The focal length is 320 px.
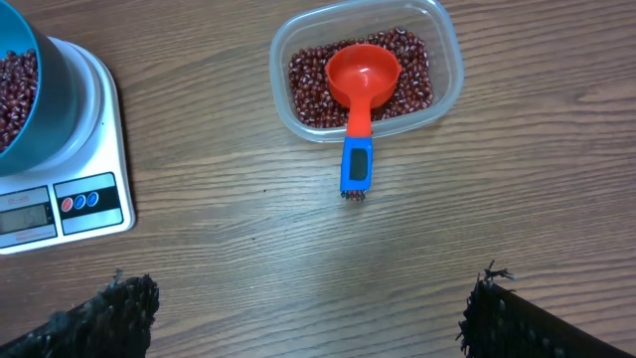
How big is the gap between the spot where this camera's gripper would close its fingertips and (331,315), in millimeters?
249

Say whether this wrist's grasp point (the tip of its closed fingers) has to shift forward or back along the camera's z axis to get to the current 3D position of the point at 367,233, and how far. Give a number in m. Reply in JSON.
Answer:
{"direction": "forward", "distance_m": 0.233}

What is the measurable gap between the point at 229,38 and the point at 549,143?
35.8cm

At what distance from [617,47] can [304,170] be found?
13.66 inches

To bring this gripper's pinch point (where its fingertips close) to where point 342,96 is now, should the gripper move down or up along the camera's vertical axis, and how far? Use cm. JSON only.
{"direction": "up", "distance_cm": 10.6}

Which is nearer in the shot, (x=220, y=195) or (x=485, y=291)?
(x=485, y=291)

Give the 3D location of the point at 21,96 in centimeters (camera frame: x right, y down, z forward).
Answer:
(-27.7, -7.6, 30.1)

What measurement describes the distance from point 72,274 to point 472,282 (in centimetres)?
41.7

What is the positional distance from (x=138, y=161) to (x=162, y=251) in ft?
0.33

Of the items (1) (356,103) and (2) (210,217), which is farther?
(2) (210,217)

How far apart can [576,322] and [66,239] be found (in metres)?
0.52

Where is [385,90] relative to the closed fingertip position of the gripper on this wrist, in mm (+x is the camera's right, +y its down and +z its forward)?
(60, -109, 184)

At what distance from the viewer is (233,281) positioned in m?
0.33

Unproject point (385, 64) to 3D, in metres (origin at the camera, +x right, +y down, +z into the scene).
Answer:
(0.065, -0.106, 0.302)

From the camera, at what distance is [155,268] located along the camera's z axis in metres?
0.34

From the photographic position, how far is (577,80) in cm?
33.0

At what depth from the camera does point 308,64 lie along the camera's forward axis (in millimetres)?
311

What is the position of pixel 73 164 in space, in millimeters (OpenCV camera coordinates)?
(-252, -13, 333)

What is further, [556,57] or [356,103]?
[556,57]

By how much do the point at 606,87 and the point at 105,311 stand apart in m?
0.45

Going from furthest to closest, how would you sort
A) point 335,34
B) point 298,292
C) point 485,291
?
point 298,292 > point 335,34 > point 485,291

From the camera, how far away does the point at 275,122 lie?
34.7 centimetres

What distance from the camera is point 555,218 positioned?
0.32 meters

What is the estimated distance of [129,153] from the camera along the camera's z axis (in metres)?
0.35

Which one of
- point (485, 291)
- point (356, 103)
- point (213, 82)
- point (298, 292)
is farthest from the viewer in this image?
point (213, 82)

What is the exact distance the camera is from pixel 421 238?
323mm

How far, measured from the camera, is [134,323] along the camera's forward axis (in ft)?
0.27
